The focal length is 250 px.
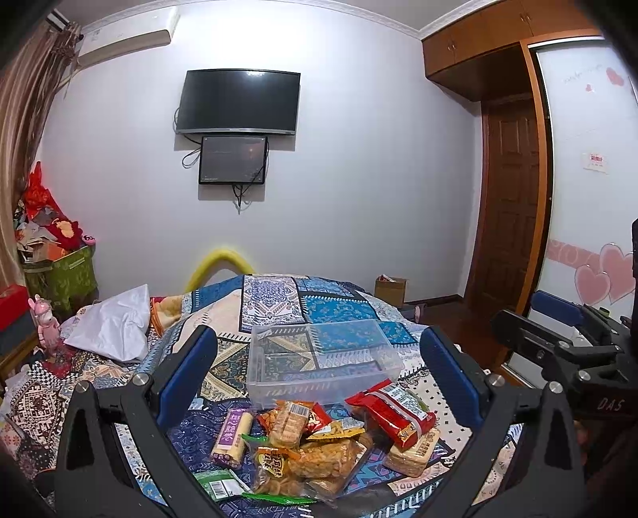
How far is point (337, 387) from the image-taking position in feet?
1.124

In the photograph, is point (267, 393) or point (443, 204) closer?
point (267, 393)

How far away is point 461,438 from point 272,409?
0.305m

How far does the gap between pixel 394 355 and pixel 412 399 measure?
0.359 ft

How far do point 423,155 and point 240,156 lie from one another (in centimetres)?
134.3

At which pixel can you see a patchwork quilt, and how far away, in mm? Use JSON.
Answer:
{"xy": [271, 303], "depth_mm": 665}

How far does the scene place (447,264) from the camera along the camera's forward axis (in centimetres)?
202.8

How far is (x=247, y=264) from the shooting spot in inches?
59.39

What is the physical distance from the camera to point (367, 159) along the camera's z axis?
5.104ft

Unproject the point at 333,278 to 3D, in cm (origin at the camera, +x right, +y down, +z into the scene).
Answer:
(9.3, 14.6, 171.1)

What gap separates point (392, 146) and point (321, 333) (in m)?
1.528

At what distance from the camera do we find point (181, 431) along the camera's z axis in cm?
26.4

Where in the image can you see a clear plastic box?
(319, 358)

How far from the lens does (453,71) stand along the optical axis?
1.251m

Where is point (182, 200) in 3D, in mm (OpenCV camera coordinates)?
(-825, -344, 1286)

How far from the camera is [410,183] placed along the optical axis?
1696mm

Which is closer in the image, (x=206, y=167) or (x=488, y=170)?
(x=206, y=167)

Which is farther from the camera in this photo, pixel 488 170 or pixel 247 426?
pixel 488 170

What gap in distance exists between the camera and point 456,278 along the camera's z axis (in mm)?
2122
